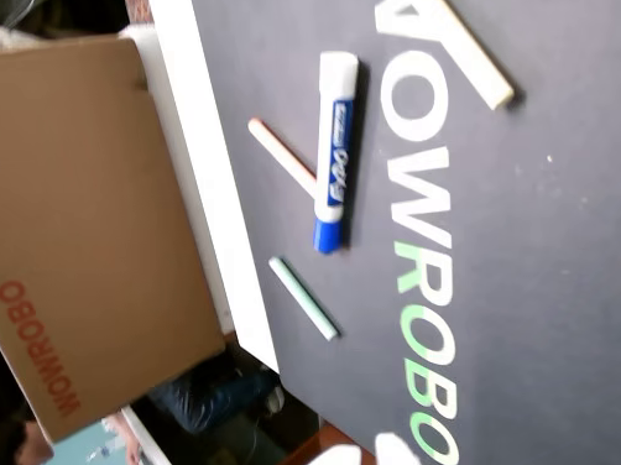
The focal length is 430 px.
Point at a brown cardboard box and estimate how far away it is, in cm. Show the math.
Location: (78, 266)
Endpoints: (16, 52), (120, 404)
Span in pixels = √((120 − 16)² + (404 − 52)²) = 367 px
Physical span ≈ 38.7 cm
Depth = focal length × physical span / span in pixels = 430 × 38.7 / 367 = 45.3 cm
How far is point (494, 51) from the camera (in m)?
0.17
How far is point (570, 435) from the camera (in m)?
0.21
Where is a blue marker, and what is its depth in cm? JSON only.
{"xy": [337, 63], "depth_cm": 20.8}
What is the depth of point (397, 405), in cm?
30.3
